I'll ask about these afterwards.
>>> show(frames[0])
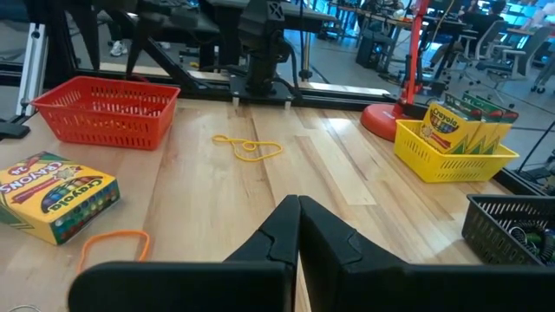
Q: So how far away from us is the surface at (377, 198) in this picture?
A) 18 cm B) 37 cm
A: B
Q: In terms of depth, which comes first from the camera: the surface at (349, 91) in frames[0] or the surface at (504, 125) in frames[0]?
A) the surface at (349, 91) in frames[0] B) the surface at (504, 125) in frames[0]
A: B
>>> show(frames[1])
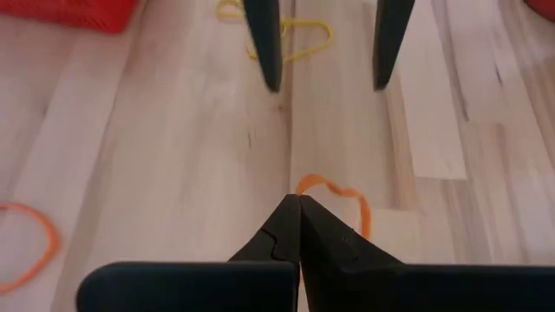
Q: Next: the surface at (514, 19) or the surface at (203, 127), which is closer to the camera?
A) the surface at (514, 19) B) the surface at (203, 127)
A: B
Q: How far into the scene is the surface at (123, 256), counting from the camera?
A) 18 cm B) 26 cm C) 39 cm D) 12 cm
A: A
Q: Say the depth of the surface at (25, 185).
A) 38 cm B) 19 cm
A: B
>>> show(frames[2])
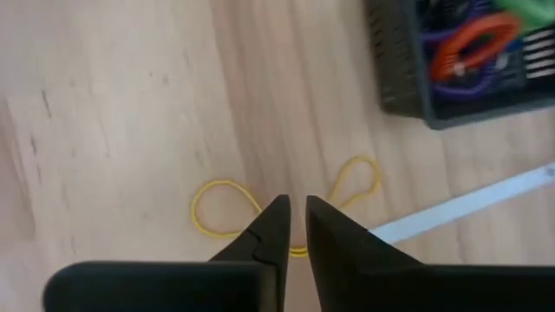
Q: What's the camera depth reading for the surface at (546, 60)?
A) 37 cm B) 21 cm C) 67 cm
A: B
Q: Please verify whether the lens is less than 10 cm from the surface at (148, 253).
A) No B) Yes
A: A
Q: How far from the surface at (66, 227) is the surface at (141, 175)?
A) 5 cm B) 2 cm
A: A
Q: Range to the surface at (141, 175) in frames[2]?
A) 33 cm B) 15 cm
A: B
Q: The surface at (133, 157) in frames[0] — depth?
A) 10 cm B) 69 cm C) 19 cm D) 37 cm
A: D
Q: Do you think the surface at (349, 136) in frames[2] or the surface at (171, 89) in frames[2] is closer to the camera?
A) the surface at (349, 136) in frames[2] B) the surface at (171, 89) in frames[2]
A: B
